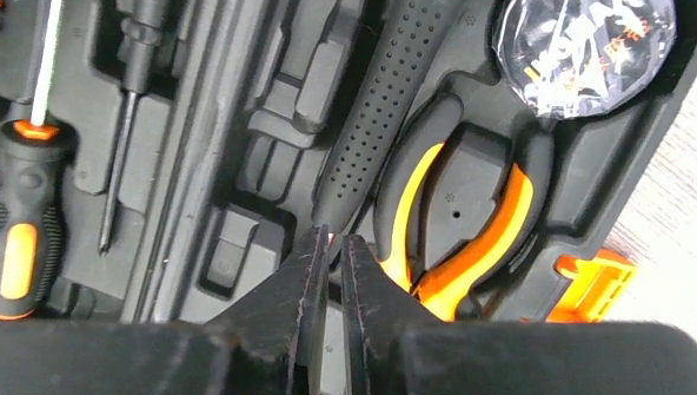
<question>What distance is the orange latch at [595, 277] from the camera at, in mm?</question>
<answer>around 213 millimetres</answer>
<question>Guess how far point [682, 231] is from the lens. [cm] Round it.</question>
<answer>around 21 centimetres</answer>
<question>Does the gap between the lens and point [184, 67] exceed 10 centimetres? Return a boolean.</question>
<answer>true</answer>
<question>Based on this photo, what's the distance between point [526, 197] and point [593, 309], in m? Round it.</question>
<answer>around 0.07 metres</answer>
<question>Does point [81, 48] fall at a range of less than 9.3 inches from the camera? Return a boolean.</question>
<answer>true</answer>
